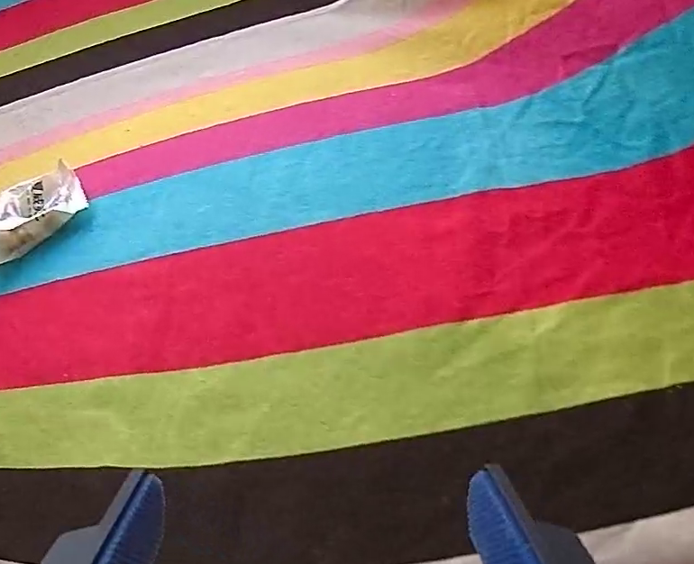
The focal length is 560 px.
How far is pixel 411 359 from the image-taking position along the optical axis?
20.5cm

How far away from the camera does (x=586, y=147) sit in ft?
0.819

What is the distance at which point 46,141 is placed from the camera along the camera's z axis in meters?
0.396

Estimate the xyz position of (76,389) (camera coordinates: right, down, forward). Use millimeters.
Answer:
(-126, 48, 233)

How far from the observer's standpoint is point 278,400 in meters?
0.206

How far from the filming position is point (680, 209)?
0.708ft

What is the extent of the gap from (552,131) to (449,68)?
0.278 feet

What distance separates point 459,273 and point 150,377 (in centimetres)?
13.8

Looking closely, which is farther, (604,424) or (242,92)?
(242,92)

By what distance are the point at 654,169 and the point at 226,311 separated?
0.684ft

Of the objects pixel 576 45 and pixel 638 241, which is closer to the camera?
pixel 638 241

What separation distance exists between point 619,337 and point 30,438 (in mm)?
258

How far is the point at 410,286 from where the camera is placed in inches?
8.87

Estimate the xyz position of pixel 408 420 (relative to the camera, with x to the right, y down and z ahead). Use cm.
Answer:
(2.2, 4.8, 19.0)

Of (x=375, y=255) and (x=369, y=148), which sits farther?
(x=369, y=148)

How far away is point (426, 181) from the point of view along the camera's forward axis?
0.262 metres

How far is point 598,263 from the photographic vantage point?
0.211m

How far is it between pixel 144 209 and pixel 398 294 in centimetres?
16.3

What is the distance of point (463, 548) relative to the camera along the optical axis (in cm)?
15.8

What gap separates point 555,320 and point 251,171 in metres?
0.180

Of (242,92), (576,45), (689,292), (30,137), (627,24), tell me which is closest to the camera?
(689,292)

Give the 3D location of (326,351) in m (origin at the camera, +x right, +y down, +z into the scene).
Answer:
(-0.008, 0.027, 0.215)

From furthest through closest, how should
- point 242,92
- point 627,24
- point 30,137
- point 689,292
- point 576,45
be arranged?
point 30,137 → point 242,92 → point 576,45 → point 627,24 → point 689,292
